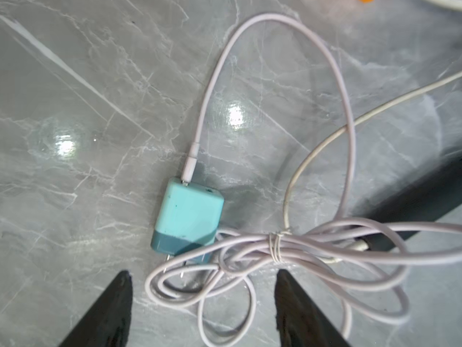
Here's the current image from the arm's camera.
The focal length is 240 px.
* **L/R offset to the black electric toothbrush at 453,191:** right: 19 centimetres
* **fingertips to the teal charger plug at 187,212:** 7 centimetres
* **fingertip plane to the black electric toothbrush at 453,191:** 9 centimetres
